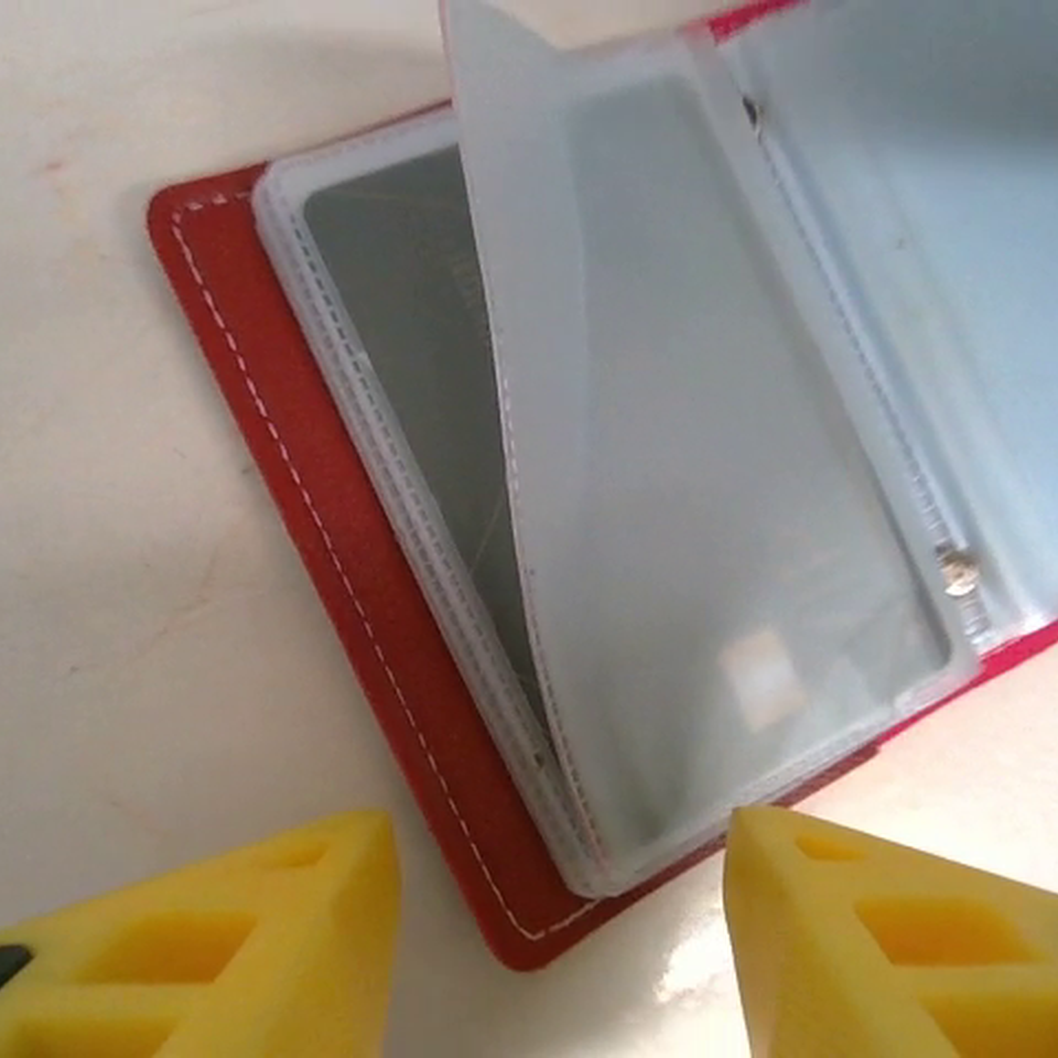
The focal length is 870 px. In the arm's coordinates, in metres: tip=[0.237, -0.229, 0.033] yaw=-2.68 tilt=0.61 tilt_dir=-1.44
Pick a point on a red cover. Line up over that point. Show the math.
Red cover: pixel (530, 913)
Going straight down, the gripper lands at: (535, 821)
Offset right in the picture ≈ 0.000 m
Offset up in the picture ≈ -0.011 m
Picture right, in the arm's axes = (cos(yaw), sin(yaw)) = (cos(-2.68), sin(-2.68)) = (-0.895, -0.445)
Picture up, in the arm's axes = (-sin(yaw), cos(yaw)) = (0.445, -0.895)
Move = offset right · picture right + offset up · picture up = 0.000 · (-0.895, -0.445) + (-0.011) · (0.445, -0.895) = (-0.005, 0.010) m
New position = tip + move = (0.237, -0.229) + (-0.005, 0.010) = (0.232, -0.219) m
Distance to move = √((-0.005)² + 0.010²) = 0.011 m
Already lined up (within 0.02 m)? 0.011 < 0.02, so yes
